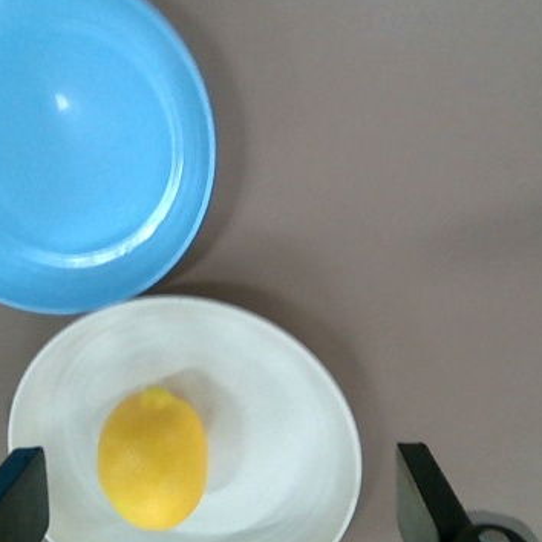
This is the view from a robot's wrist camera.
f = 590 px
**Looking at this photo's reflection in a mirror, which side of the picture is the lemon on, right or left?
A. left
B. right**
B.

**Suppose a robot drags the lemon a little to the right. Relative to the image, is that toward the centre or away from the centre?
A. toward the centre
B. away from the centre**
A.

